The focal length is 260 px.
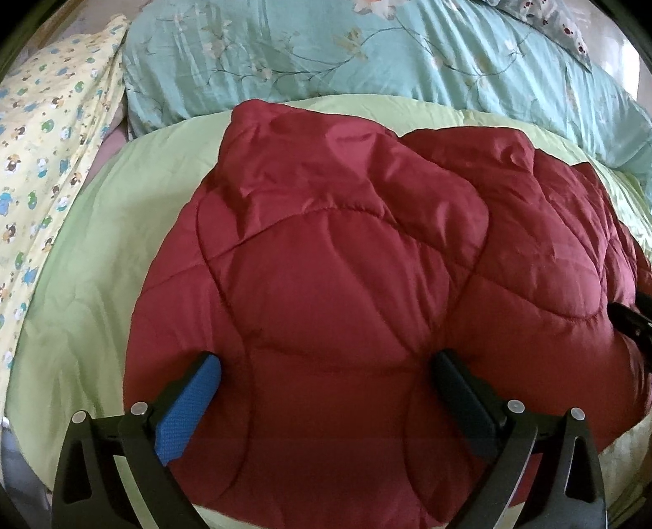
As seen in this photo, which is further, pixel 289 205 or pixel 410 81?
pixel 410 81

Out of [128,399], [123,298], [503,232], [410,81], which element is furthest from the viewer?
[410,81]

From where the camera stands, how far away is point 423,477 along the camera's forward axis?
7.3 centimetres

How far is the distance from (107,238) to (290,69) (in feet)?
1.465

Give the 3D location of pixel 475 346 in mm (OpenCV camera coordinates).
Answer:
(71, 39, 105)

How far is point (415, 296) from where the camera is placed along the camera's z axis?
0.120m

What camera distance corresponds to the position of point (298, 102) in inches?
18.34

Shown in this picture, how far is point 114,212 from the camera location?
0.329 metres

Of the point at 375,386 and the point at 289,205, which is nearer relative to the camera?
the point at 375,386

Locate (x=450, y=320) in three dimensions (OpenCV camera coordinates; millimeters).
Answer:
(61, 27, 117)

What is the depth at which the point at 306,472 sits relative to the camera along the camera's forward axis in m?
0.079

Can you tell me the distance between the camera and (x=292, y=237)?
0.141 meters

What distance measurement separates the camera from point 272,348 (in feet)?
0.381

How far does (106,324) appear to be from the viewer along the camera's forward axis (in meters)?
0.210

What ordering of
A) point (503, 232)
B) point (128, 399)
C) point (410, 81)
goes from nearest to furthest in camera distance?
point (128, 399) → point (503, 232) → point (410, 81)

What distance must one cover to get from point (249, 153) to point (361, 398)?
176 millimetres

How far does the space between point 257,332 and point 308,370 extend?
30 mm

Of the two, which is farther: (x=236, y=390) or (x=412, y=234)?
(x=412, y=234)

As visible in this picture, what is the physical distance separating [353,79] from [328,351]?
0.484 meters

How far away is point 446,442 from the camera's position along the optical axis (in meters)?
0.081

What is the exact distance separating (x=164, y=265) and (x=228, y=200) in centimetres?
6.0

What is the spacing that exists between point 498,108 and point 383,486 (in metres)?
0.698

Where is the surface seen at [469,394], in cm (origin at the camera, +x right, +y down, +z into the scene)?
(5.1, 4.6, 7.5)
